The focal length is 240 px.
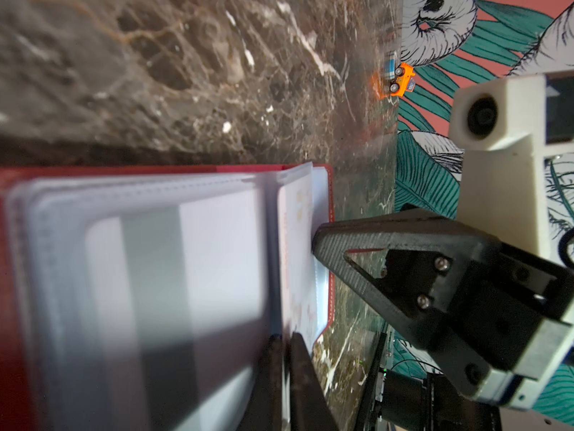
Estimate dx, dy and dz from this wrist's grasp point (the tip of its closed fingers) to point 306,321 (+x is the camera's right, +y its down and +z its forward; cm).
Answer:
(1.0, 0.1, 2.6)

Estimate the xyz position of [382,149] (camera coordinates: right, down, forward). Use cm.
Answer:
(14.4, -9.3, 36.2)

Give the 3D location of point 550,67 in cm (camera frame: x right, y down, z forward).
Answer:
(50.1, -26.3, 45.4)

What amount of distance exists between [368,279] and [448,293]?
0.039 metres

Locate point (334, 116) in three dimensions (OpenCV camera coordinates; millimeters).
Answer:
(35, -68, 175)

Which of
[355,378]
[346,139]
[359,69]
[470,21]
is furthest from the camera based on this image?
[470,21]

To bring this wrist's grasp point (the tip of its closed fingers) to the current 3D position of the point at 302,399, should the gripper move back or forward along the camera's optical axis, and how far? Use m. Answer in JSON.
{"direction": "back", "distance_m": 0.032}

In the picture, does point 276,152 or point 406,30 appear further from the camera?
point 406,30

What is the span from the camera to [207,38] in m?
0.073

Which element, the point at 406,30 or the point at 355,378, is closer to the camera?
the point at 355,378

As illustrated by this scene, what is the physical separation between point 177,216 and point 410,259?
0.133m

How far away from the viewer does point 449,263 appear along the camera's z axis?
0.403 ft

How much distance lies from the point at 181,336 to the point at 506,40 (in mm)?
721

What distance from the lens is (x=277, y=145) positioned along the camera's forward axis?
0.364 feet

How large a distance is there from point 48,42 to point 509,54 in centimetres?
71.1

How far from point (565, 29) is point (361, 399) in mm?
694

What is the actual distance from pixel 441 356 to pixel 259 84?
151 millimetres

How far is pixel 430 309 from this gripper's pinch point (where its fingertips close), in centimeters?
8.2

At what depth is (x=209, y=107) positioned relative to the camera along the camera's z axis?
7.5cm

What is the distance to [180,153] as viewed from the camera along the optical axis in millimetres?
68

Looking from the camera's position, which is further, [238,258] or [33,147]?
[238,258]

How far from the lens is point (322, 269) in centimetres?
14.9

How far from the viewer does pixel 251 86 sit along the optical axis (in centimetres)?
9.2

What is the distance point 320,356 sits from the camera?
18.0cm

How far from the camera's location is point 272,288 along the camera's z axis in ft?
0.316

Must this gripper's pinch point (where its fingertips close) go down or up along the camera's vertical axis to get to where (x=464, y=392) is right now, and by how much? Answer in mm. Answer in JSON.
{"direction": "down", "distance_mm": 27}

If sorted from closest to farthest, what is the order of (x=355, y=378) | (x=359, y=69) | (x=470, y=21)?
1. (x=359, y=69)
2. (x=355, y=378)
3. (x=470, y=21)
